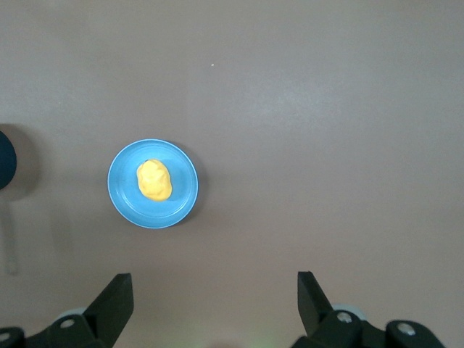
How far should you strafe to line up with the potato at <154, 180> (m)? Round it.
0.15 metres left

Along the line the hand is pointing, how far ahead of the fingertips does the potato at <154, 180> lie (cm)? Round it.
About 41 centimetres

